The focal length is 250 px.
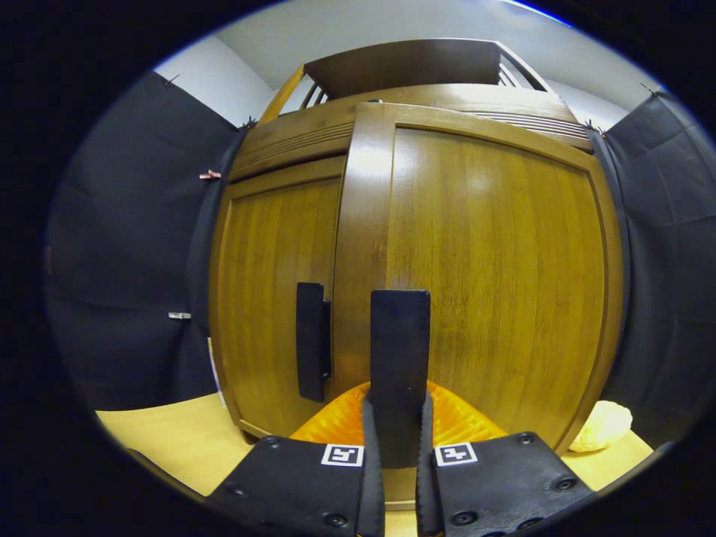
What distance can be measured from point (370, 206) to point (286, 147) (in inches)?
9.87

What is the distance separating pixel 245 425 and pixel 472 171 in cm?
55.7

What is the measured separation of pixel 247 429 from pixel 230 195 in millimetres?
480

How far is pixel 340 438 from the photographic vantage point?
0.241 ft

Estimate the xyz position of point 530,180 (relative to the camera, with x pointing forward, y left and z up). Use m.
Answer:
(0.153, -0.144, 0.088)

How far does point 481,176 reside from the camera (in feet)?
0.526

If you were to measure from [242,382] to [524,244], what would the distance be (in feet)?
1.379

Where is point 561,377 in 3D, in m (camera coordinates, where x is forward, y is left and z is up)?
(0.135, -0.178, -0.113)

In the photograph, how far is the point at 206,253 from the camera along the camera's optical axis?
867 mm

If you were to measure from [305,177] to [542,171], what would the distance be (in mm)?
274

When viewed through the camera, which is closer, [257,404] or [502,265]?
[502,265]

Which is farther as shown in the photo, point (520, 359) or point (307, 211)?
point (307, 211)

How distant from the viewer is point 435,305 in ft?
0.531

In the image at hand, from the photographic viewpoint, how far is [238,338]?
1.011 ft

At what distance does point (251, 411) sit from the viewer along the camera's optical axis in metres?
0.310

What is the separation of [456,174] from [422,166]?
0.092ft

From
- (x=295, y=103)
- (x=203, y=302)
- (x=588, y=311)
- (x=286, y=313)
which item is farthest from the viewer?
(x=295, y=103)

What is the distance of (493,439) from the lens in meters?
0.053

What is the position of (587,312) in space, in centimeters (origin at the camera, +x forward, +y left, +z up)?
(13.9, -20.4, -4.5)

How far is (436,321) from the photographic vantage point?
161 mm

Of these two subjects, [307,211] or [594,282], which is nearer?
[594,282]

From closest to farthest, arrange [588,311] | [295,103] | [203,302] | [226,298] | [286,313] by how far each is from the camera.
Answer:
[588,311] < [286,313] < [226,298] < [203,302] < [295,103]

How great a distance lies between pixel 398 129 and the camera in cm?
17.0
